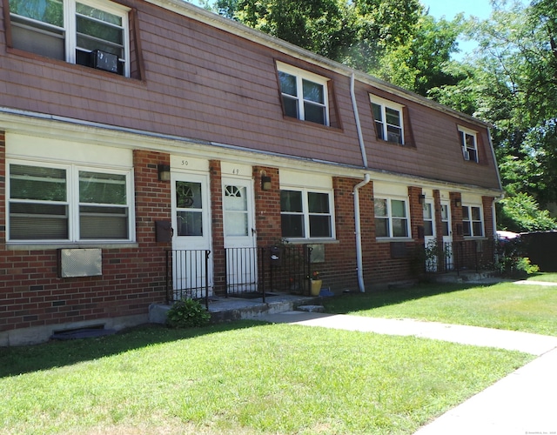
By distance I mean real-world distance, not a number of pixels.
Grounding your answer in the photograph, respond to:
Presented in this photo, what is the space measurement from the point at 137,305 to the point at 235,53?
5117mm

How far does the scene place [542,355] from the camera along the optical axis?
5.15 meters

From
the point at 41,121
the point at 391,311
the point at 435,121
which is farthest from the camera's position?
the point at 435,121

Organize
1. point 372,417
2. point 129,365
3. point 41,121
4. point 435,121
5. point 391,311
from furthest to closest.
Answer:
point 435,121 > point 391,311 > point 41,121 > point 129,365 > point 372,417

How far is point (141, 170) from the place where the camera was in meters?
7.87

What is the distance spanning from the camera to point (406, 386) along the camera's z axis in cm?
406

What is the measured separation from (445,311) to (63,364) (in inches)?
225

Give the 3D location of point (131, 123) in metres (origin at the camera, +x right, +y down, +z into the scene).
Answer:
(-2.25, -1.45, 7.75)

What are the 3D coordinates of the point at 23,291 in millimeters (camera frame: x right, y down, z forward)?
(-3279, 947, 6512)

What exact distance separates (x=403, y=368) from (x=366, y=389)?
29.7 inches

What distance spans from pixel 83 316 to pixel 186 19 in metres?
5.36

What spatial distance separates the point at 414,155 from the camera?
46.2 feet

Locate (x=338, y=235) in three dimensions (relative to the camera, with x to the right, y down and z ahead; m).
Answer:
(1.36, 0.40, 11.36)

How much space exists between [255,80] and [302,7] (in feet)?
54.0

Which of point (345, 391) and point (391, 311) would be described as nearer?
point (345, 391)

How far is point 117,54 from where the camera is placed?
26.8 ft

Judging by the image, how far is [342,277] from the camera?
37.0 feet

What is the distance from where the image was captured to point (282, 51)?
1079 centimetres

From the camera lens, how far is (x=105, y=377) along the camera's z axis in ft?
14.7

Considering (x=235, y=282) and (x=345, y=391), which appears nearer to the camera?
(x=345, y=391)

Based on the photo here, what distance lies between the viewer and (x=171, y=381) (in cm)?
431

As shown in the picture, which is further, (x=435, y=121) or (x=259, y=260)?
(x=435, y=121)

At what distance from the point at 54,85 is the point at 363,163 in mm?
7213
